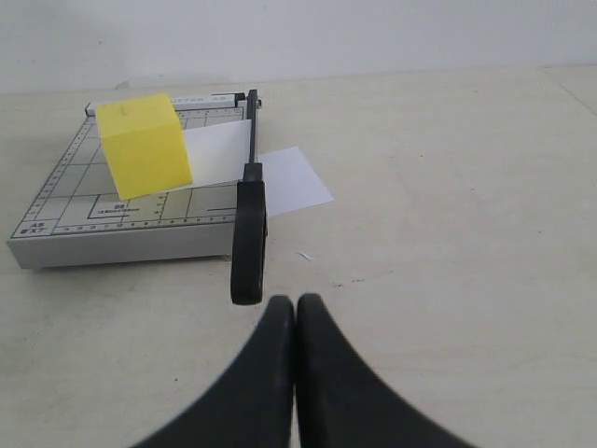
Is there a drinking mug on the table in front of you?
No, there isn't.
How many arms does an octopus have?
Eight.
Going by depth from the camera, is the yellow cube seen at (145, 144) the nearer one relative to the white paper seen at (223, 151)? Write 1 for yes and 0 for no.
1
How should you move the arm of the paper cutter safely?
Hold its handle, avoiding the cutting edge.
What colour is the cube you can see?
Yellow.
